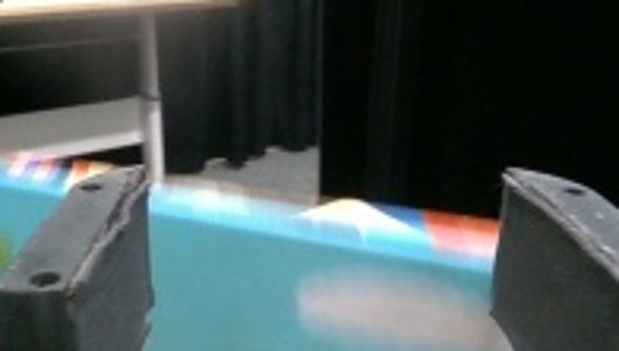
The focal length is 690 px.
What's the camera depth reading for pixel x=551, y=23? A rough figure will do. Tell me briefly. Answer: Estimated at 147 centimetres.
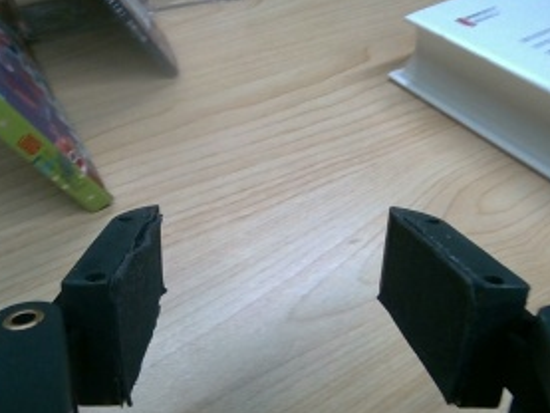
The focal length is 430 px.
What's the camera depth reading for pixel x=344, y=102? A rough figure will do. Tell me briefly. Answer: Estimated at 24 centimetres.
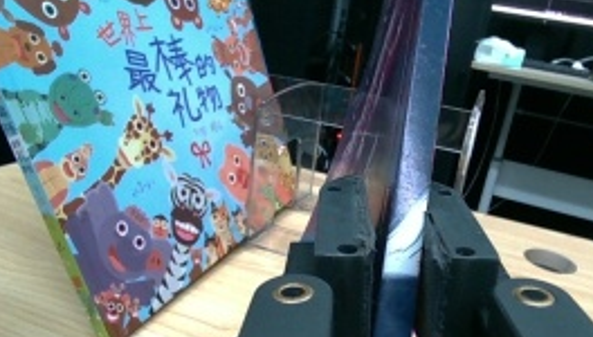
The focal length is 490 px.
What's the camera depth reading for pixel x=147, y=16? A rough figure will do. Tell me briefly. Answer: Estimated at 36 centimetres.
